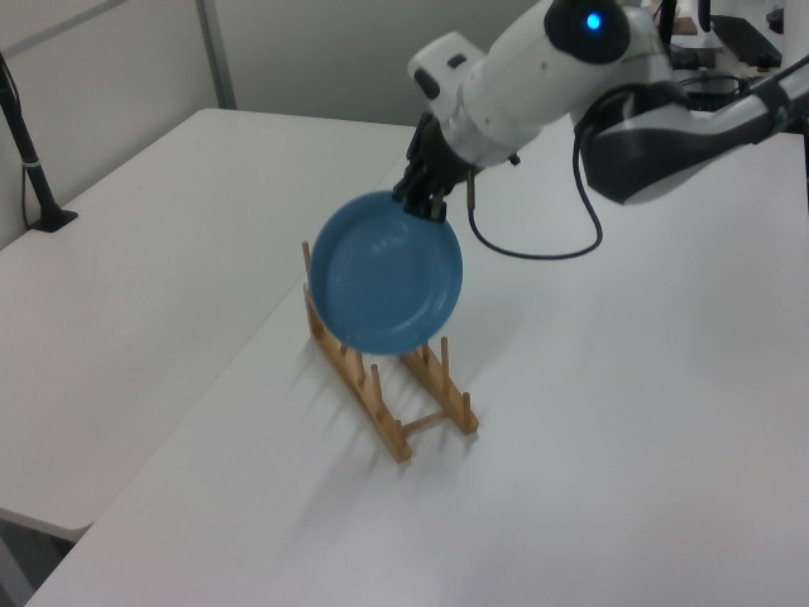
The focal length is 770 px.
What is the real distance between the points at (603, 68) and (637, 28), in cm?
7.9
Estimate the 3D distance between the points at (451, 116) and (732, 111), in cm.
24.3
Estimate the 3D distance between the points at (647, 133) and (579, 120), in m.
0.07
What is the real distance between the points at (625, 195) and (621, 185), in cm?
1.2
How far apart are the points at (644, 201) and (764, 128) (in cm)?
11.6
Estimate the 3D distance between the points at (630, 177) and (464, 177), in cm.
18.0
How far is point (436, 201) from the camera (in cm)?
80.9
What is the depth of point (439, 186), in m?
0.80
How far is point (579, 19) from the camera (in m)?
0.59
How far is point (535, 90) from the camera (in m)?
0.62
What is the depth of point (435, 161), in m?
0.77
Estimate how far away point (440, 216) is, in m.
0.81
